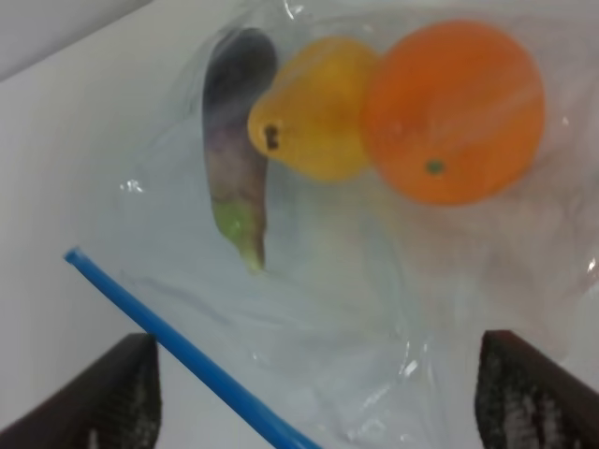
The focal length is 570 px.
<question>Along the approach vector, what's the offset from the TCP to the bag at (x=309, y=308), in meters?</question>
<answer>Approximately 0.185 meters.</answer>
